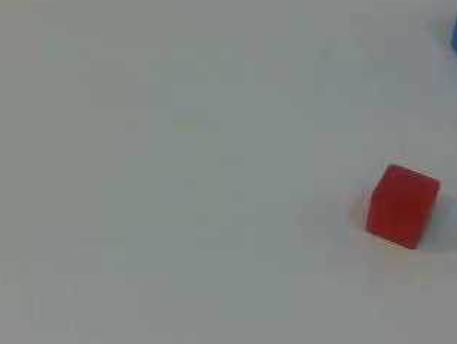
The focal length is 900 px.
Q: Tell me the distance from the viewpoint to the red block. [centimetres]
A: 47.5 centimeters
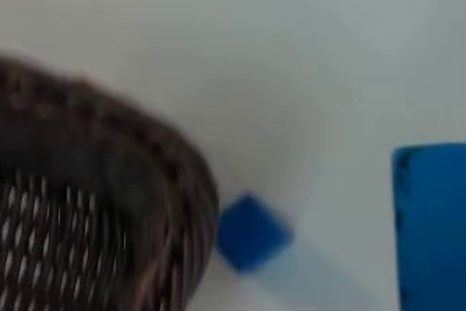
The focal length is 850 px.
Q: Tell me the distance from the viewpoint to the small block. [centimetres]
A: 40.8 centimeters
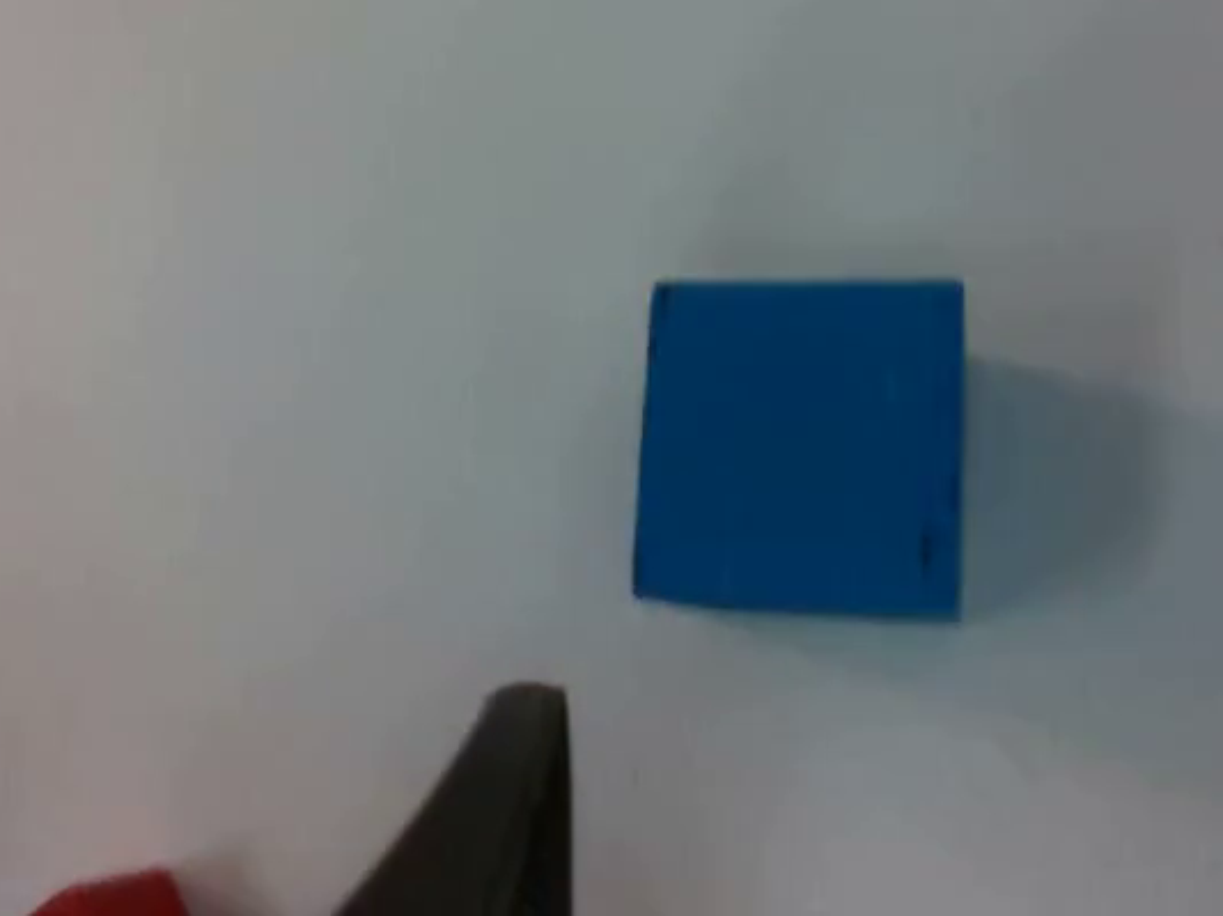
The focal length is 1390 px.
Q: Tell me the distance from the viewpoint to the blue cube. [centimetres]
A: 22.1 centimeters
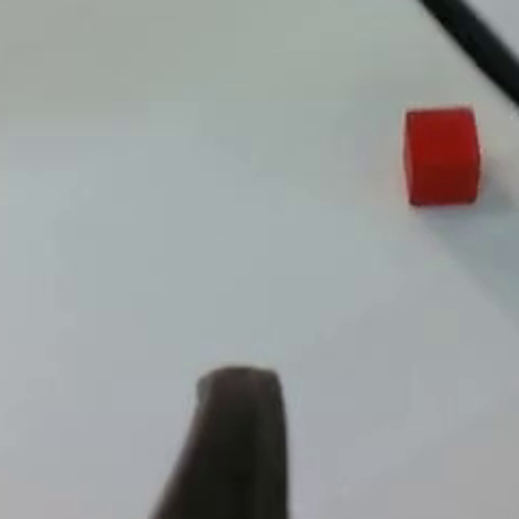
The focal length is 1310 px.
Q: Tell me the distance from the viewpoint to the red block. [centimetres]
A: 54.6 centimeters
